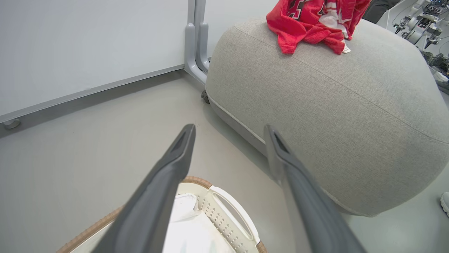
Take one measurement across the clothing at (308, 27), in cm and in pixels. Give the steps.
Real size ~ 18.7 cm
Endpoints: (268, 27), (355, 27)
Size in pixels = 355 - 268 = 87 px
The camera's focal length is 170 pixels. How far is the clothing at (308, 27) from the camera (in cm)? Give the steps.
Distance = focal length * real size / size in pixels = 170 * 18.7 / 87 = 36.5 cm
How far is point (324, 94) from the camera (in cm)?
32.0
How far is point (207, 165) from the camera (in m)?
0.502
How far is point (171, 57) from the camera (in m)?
0.653
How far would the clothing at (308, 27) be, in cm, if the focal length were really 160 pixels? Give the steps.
Distance = focal length * real size / size in pixels = 160 * 18.7 / 87 = 34.4 cm
